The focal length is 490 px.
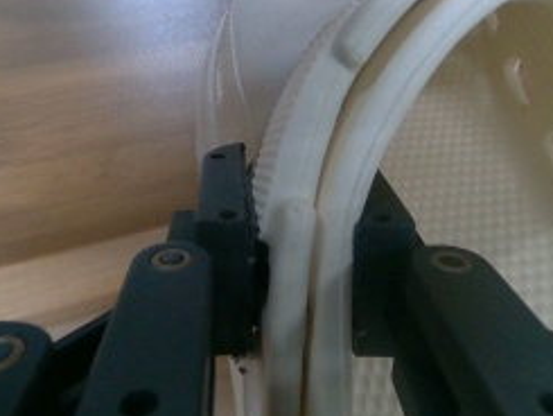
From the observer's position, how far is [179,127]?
0.690ft

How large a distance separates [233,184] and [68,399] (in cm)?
4.4

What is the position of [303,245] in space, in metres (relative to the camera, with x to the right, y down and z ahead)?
(0.004, 0.006, 0.078)

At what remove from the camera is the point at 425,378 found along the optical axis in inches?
2.72

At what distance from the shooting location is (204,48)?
0.241m

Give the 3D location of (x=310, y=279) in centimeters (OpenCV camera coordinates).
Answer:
(0.5, 1.1, 7.9)

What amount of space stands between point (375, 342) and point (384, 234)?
1.8 cm

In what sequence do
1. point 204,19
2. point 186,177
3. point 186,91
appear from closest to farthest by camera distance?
point 186,177 < point 186,91 < point 204,19

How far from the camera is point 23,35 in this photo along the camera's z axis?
23.1cm

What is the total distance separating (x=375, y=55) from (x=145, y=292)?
2.02 inches

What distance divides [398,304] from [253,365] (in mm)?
26

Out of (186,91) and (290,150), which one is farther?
(186,91)

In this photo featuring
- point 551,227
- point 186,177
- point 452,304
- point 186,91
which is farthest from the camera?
point 186,91

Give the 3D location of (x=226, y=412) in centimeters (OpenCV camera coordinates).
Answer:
(-1.3, 5.2, 12.5)

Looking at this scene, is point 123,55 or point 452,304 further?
point 123,55

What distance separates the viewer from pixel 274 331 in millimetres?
78

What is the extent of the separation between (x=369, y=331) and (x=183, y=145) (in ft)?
0.469

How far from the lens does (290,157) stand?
0.260 feet

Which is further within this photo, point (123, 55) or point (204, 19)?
point (204, 19)

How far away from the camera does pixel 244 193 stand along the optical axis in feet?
0.283

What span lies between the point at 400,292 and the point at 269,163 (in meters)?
0.030

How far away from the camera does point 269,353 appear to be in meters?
0.078

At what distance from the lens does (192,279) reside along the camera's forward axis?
0.068m
